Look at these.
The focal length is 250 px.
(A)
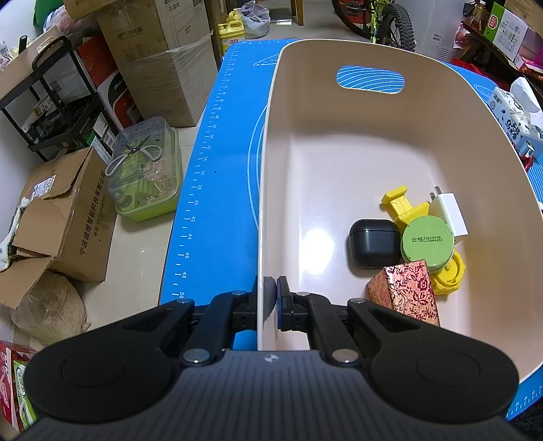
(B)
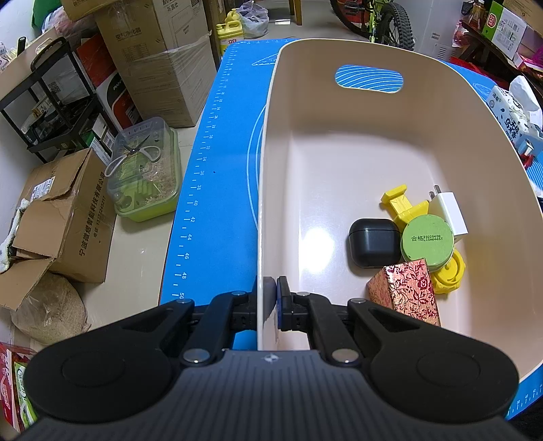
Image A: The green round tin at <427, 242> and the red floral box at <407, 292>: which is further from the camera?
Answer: the green round tin
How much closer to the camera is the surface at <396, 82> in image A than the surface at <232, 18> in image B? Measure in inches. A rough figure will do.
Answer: 31 in
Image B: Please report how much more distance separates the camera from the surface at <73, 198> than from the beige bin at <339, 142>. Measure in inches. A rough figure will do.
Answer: 11 in
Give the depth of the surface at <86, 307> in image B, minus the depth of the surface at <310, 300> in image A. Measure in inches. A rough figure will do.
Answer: 21 in
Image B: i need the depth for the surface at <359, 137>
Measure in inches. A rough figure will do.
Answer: 11 in
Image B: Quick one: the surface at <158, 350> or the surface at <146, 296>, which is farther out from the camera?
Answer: the surface at <146, 296>
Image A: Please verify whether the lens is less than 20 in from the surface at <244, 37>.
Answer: no
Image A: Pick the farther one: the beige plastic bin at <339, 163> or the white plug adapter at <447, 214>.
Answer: the beige plastic bin
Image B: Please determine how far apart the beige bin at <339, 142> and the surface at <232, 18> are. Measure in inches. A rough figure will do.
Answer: 57 in
